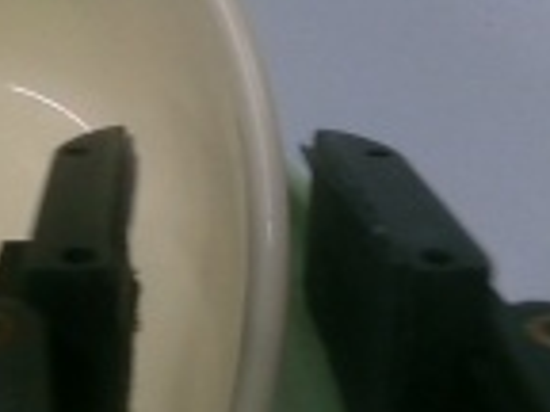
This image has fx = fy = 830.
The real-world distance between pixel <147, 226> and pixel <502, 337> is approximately 7 centimetres.
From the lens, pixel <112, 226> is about 8 centimetres away.
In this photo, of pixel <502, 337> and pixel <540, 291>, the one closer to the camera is pixel <502, 337>.
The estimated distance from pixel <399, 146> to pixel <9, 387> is 9 centimetres.
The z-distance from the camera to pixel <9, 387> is 6 centimetres.
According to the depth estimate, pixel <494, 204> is 13 centimetres from the camera.
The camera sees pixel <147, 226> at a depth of 13 centimetres.
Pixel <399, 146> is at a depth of 14 centimetres.
